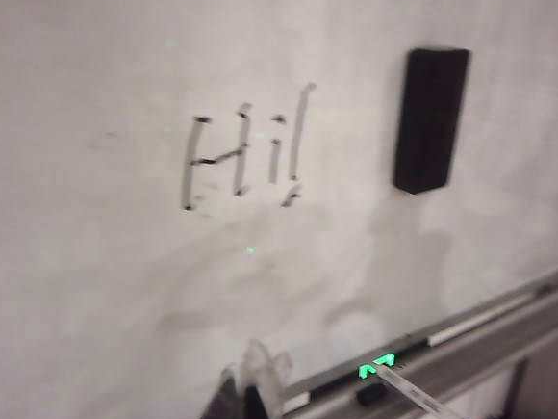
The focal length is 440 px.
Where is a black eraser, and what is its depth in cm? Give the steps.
Position in the image: (435, 80)
Opposite edges: (417, 193), (440, 48)
Span in the image = √((440 - 417)² + (193 - 48)²) = 147 px
Actual span ≈ 12.5 cm
Depth = focal length × actual span / span in the image = 440 × 12.5 / 147 = 37.4 cm
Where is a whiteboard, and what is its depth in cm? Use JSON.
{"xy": [114, 298], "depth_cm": 31.1}
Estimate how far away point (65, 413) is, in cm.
32.6
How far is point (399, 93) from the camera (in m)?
0.380
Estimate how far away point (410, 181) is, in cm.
40.3
